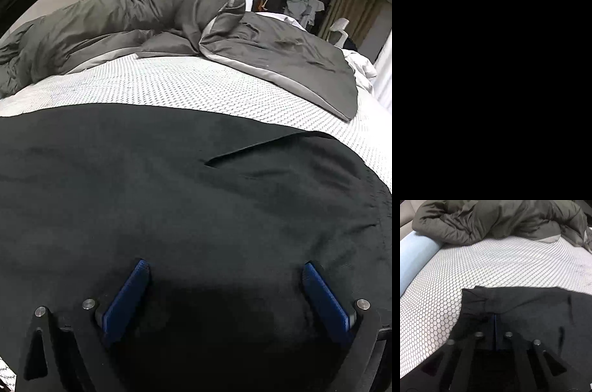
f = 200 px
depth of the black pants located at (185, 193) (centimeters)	18.2
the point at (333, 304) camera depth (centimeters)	6.6
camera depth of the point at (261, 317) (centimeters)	11.1
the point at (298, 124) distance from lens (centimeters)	31.5
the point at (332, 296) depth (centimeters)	7.1
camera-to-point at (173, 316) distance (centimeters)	11.4
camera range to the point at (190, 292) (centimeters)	12.6
